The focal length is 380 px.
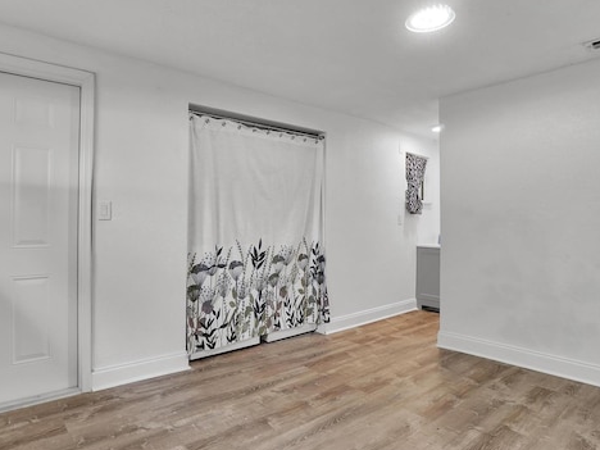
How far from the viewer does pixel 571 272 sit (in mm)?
3032

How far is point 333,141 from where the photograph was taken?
407 centimetres

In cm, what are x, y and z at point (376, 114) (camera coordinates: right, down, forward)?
(80, -119, 424)

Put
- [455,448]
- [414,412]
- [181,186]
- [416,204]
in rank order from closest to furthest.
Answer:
[455,448]
[414,412]
[181,186]
[416,204]

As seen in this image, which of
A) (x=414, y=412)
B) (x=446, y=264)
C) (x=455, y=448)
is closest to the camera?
(x=455, y=448)

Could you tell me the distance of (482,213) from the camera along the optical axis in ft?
11.4

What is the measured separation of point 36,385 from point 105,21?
2.30m

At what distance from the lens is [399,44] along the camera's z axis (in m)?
2.61

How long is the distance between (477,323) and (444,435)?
160cm

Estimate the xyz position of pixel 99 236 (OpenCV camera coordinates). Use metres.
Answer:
(-1.37, 0.08, 2.44)

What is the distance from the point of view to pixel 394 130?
4.81 meters

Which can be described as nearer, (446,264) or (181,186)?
(181,186)

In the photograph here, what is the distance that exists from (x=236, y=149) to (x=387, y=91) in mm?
1448

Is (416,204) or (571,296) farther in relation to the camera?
(416,204)

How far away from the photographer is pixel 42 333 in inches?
89.0

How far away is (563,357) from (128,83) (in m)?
3.79

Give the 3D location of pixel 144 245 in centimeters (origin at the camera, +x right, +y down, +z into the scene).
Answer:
(-114, 15, 265)

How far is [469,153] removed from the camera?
3537 millimetres

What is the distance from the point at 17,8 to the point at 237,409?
2.64 m

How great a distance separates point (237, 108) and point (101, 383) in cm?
238

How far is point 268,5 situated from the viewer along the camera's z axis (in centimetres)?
210

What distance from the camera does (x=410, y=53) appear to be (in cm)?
274

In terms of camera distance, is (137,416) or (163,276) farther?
(163,276)
